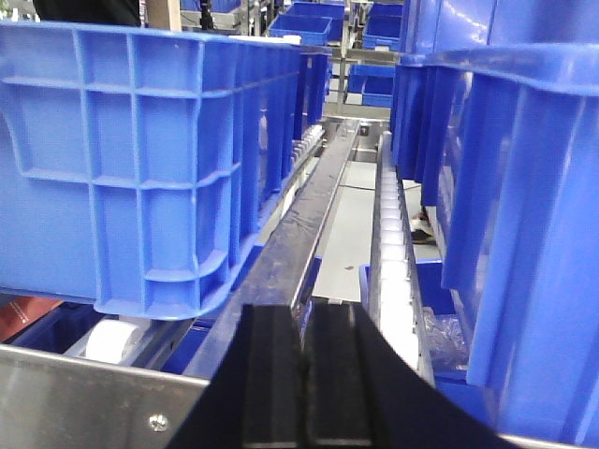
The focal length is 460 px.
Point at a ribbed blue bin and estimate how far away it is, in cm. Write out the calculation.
Position in the image: (139, 160)
Edge pixels: (141, 317), (164, 31)
Apparent size = √((164 − 141)² + (317 − 31)²) = 287 px
Real size ≈ 15.7 cm
Depth = focal length × real size ÷ apparent size = 460 × 15.7 ÷ 287 = 25.2 cm
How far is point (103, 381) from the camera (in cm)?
20.7
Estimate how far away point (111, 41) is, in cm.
22.0
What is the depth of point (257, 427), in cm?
7.1
